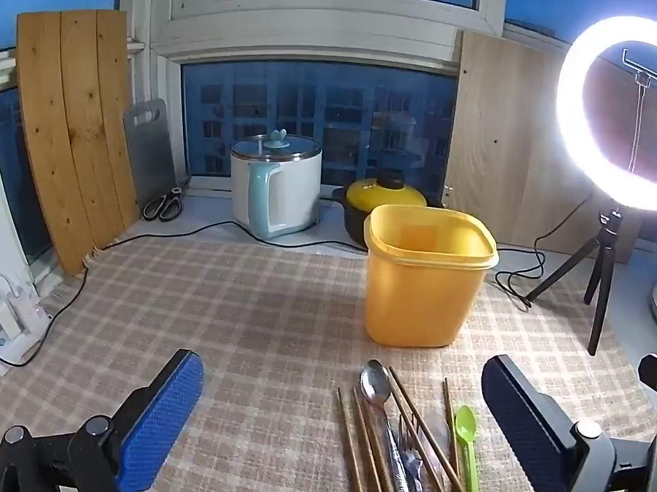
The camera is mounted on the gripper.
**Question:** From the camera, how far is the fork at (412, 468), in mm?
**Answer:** about 266 millimetres

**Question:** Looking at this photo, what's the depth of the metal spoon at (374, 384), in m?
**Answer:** about 0.343 metres

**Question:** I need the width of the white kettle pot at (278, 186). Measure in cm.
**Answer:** about 16.1 centimetres

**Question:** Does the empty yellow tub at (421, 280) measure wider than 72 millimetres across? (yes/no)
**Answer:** yes

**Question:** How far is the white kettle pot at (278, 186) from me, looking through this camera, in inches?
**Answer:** about 21.4 inches

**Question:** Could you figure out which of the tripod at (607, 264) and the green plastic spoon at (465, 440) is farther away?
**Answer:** the tripod

